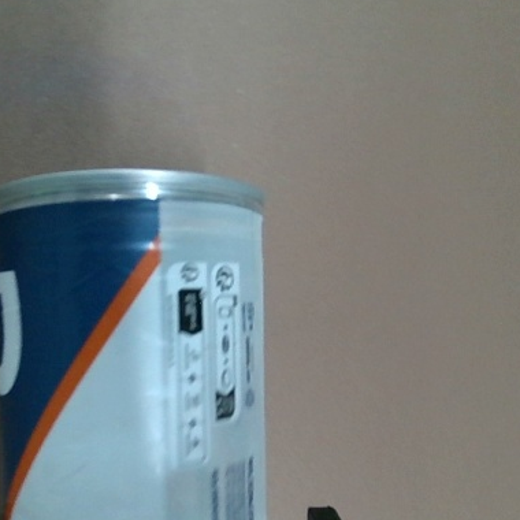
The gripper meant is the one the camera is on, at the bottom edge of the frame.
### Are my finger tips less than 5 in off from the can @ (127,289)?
Yes.

